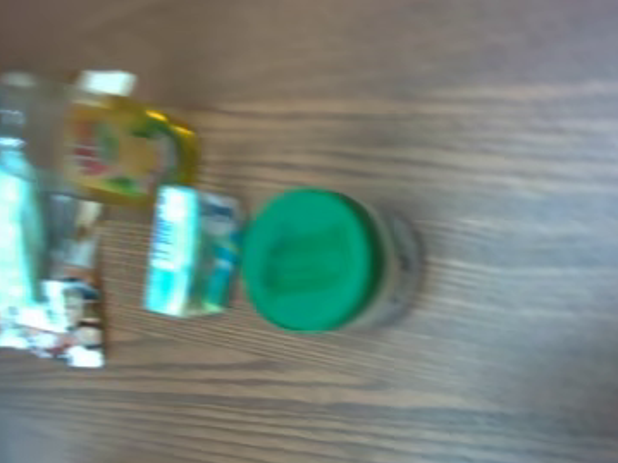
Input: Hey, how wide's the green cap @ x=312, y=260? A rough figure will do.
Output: A grasp on the green cap @ x=312, y=260 requires a jaw opening of about 7 cm.
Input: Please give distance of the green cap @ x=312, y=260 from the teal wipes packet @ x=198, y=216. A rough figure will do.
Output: The 3D distance between the green cap @ x=312, y=260 and the teal wipes packet @ x=198, y=216 comes to 10 cm.
